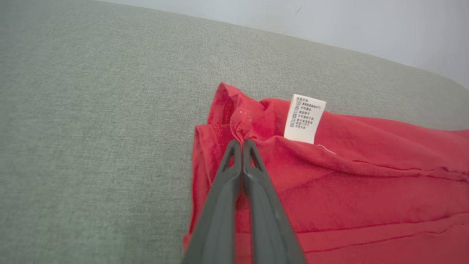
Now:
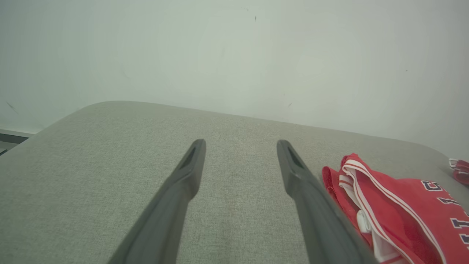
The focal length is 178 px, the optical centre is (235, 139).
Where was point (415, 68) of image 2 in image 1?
out of view
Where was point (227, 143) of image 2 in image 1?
[199, 67]
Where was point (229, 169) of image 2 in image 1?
[199, 118]
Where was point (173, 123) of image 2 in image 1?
[104, 30]
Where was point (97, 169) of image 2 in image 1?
out of view
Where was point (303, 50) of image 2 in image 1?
out of view
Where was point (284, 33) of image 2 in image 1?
out of view
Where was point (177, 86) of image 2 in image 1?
out of view
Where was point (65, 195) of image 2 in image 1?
out of view
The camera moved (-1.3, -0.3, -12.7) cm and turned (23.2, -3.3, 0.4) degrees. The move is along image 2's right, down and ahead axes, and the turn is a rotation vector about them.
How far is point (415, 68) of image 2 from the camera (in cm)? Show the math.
In image 1: out of view, so can't triangulate
Depth by eye ≈ 60.2 cm
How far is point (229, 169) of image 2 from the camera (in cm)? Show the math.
In image 1: (199, 118)
Lens distortion: small
Corrected for the turn = (199, 118) rotated by (-23.2, 3.3, -0.4) degrees = (209, 192)
Parallax in y = 192 − 169 = 23 px
Pixels from centre = 192 − 139 = 53 px
Depth = (focal length × move down − pixels from centre × move ahead) / parallax = (178 × (-0.3) − 53 × (-12.7)) / 23 = (-53.4 − (-673.1)) / 23 = 619.7 / 23 = 26.9 cm
